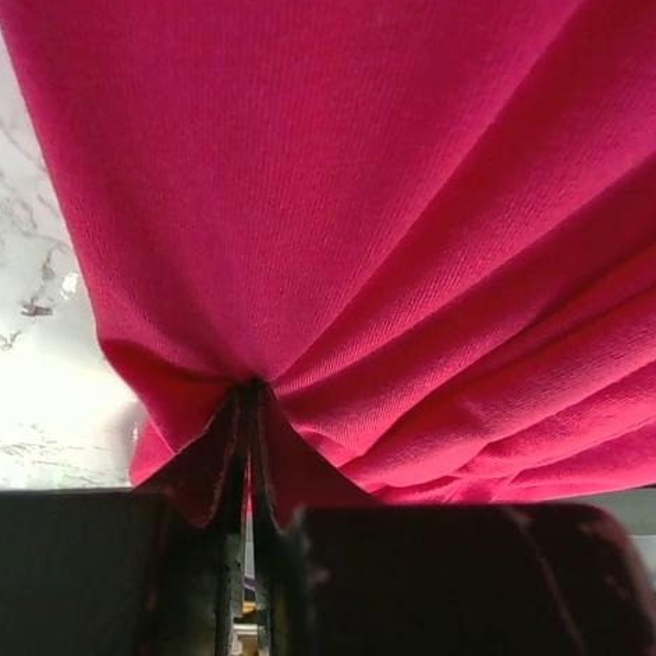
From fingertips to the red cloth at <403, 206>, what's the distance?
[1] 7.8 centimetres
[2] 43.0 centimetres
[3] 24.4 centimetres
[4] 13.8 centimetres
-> 1
